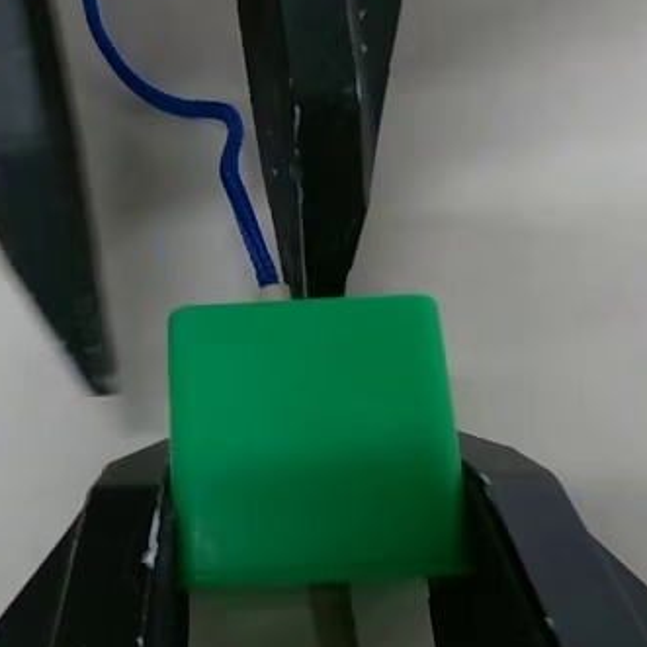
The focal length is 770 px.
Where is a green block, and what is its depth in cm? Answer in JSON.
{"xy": [315, 460], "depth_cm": 7.4}
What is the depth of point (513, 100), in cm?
11.2
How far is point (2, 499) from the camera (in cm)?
9.9
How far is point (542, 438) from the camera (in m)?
0.095
